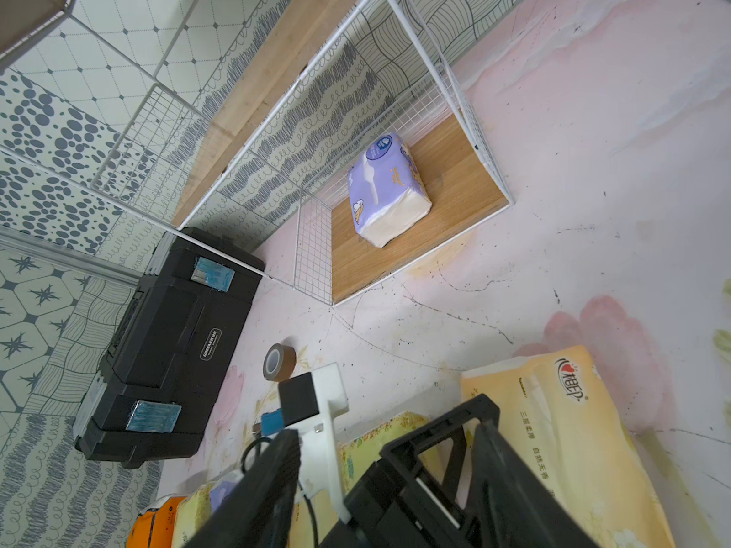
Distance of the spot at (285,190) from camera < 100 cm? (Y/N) Y
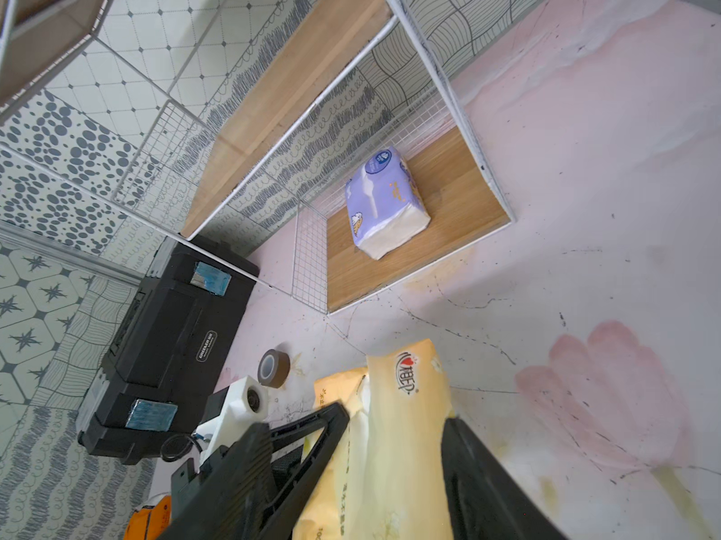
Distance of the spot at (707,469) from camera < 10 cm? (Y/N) N
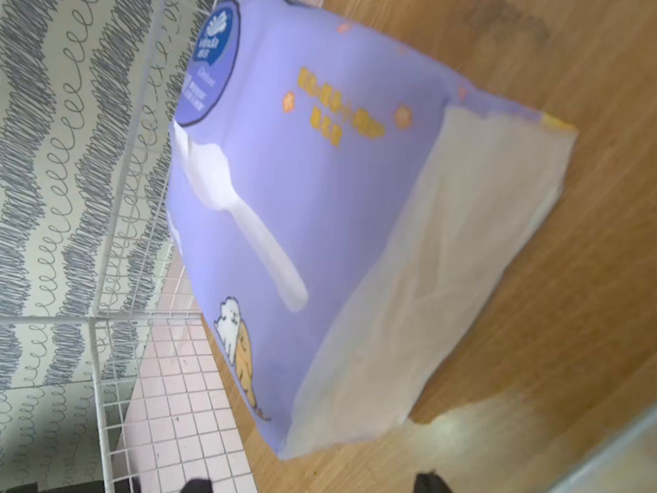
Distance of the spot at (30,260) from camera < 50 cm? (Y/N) Y
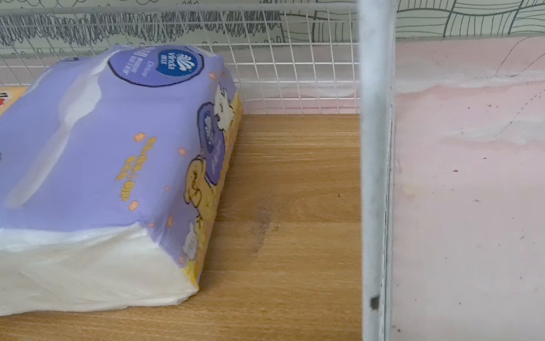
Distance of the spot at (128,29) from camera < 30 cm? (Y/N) N
